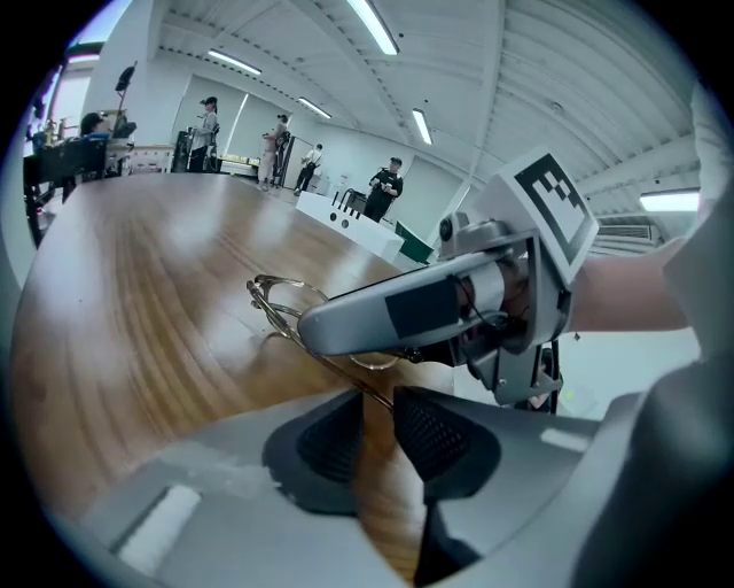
In three-dimensional space, how far apart are the surface at (237, 172) and the surface at (419, 218)? Tell me briefly. -> Straight-line distance, the surface at (237, 172) to the surface at (419, 218): 527.4 cm.
What's the distance from my viewpoint to the surface at (419, 218)? Tell me briefly. -> The z-distance from the camera to the surface at (419, 218) is 423.3 cm.
Find out if the surface at (349, 317) is farther than 5.2 cm from the camera
True or false? -> True
For this image, determine the depth of the surface at (237, 172). Tell me briefly. -> Seen from the camera, the surface at (237, 172) lies at a depth of 353.4 cm.
Estimate how far the surface at (382, 362) lies from the surface at (290, 232) in the physical scene. Tell me briefly. -> From the surface at (290, 232) to the surface at (382, 362) it is 30.4 cm.
Taking 30 cm as the threshold, is the surface at (382, 362) beyond it from the camera? True or false? -> False
Determine the distance from the surface at (502, 248) to the surface at (310, 292). Tell me briefly. -> Going straight from the surface at (502, 248) to the surface at (310, 292) covers 18.8 cm.
